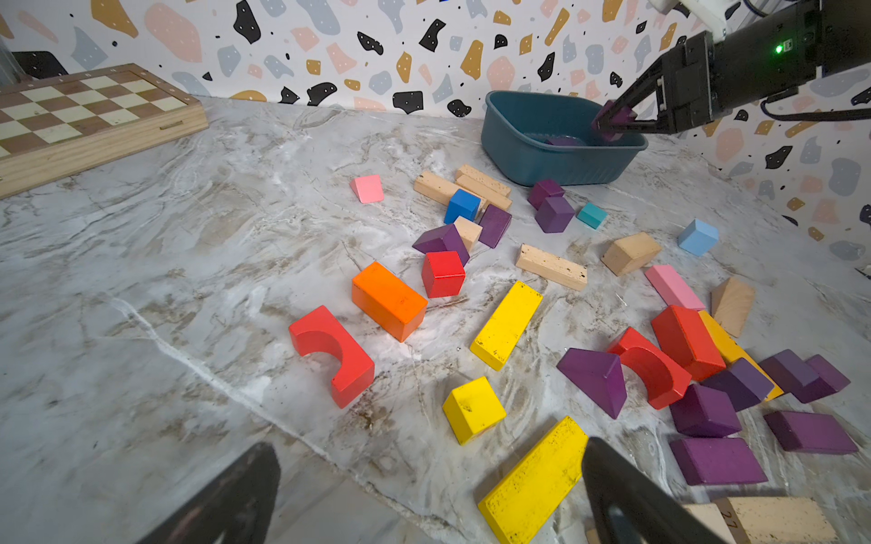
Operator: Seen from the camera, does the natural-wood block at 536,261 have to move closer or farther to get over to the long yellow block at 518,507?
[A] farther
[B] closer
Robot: B
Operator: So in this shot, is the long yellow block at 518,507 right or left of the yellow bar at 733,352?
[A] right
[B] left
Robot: B
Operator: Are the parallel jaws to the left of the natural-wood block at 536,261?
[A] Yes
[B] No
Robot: A
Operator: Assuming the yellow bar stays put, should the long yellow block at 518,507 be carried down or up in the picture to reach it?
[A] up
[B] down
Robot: A
